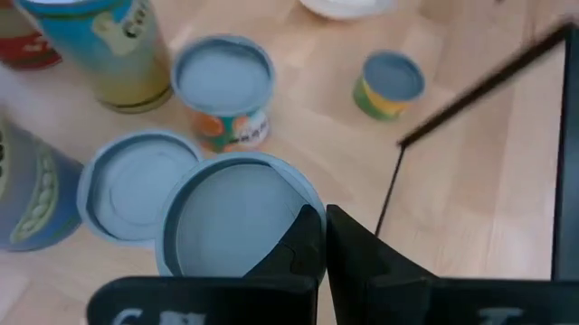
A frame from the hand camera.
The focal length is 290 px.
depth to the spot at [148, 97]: 21.9 cm.
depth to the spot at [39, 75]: 23.5 cm.
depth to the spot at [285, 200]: 11.6 cm.
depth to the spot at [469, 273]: 26.2 cm.
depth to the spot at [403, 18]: 37.8 cm.
